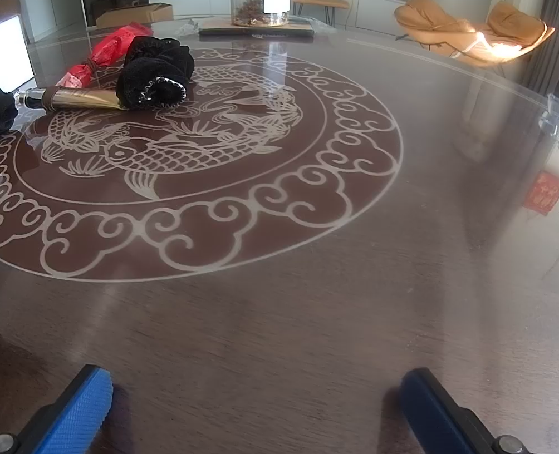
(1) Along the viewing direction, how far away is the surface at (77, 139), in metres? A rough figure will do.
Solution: 0.22
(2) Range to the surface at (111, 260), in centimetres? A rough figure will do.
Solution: 14
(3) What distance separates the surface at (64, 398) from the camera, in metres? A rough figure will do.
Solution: 0.08
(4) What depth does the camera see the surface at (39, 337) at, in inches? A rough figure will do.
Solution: 4
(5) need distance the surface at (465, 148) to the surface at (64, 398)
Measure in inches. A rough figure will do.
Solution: 12
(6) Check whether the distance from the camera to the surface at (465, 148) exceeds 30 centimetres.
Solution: No
